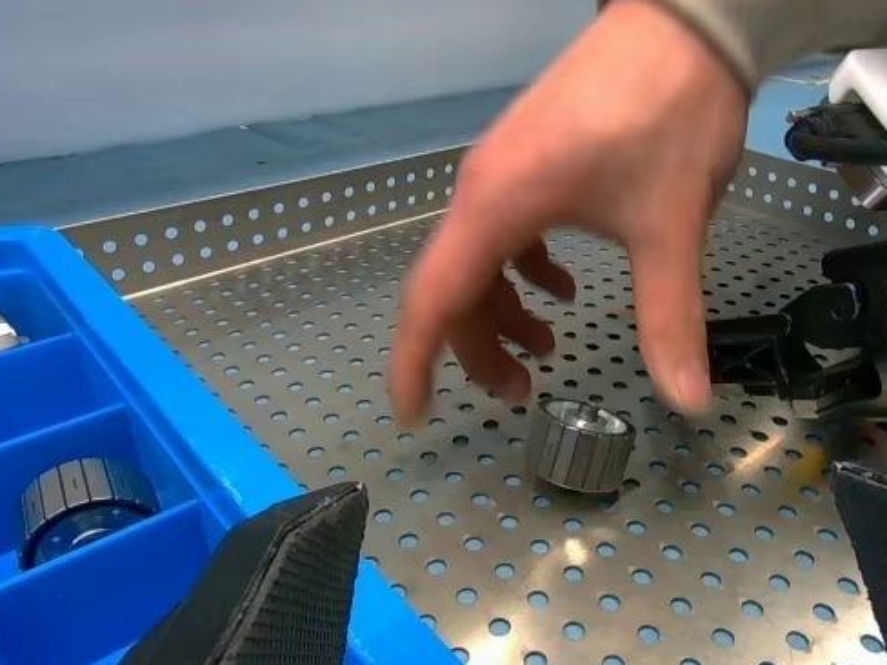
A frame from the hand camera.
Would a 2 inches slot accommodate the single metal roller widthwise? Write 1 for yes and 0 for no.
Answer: 1
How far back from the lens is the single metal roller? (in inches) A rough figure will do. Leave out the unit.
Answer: 10
